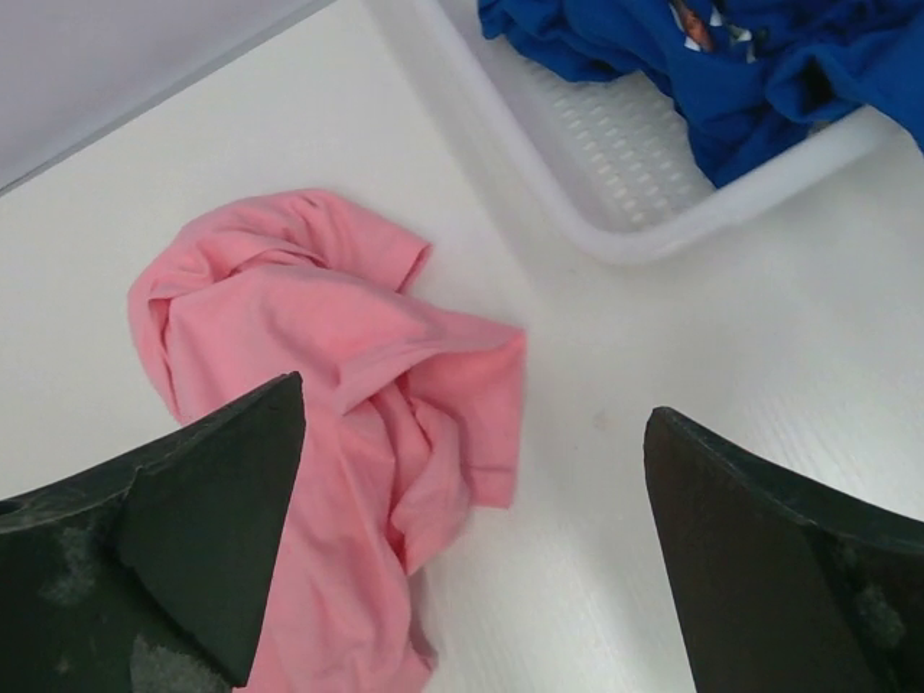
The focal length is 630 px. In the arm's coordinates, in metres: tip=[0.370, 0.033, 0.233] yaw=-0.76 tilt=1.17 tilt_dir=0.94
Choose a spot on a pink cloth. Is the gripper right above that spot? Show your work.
Pink cloth: at (267, 299)
Spot straight below the gripper: (586, 478)
Offset right in the image ≈ -0.171 m
Offset up in the image ≈ 0.101 m
Image right, in the arm's axes = (cos(yaw), sin(yaw)) = (cos(-0.76), sin(-0.76)) = (0.725, -0.689)
Image up, in the arm's axes = (-sin(yaw), cos(yaw)) = (0.689, 0.725)
Move = offset right × image right + offset up × image up = -0.171 × (0.725, -0.689) + 0.101 × (0.689, 0.725) = (-0.054, 0.191) m
Target = tip + move = (0.370, 0.033) + (-0.054, 0.191) = (0.316, 0.224) m
Length of the move = √((-0.054)² + 0.191²) = 0.198 m
Lined up (within 0.02 m)? 0.198 ≥ 0.02, so no
